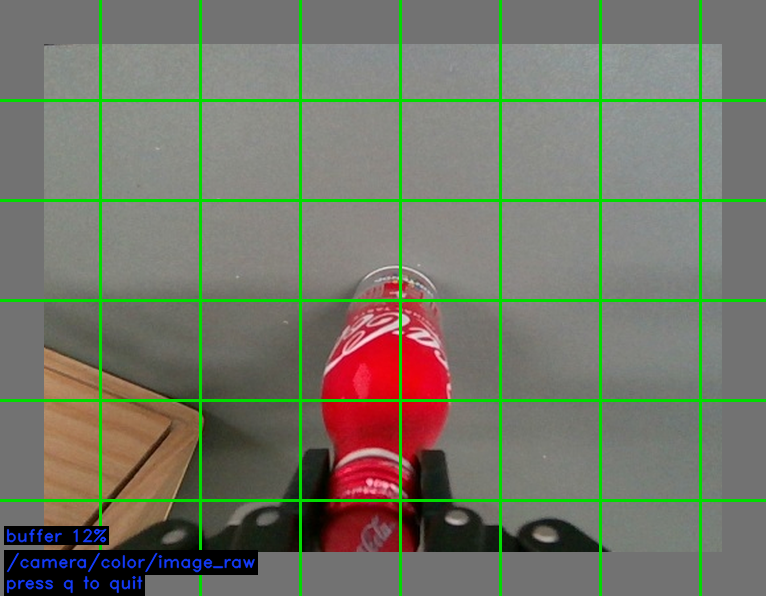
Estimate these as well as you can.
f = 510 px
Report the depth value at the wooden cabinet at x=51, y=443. About 25.6 cm.
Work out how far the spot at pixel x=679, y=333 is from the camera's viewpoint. About 30.7 cm.
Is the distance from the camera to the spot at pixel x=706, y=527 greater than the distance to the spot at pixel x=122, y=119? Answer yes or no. Yes.
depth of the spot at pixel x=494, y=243 About 29.3 cm.
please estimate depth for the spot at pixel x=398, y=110 About 27.2 cm.
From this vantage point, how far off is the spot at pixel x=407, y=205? About 28.8 cm.
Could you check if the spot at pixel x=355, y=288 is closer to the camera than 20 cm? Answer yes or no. No.
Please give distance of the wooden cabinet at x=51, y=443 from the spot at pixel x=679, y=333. About 35.6 cm.
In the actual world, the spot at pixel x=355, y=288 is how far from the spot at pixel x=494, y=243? About 8.5 cm.
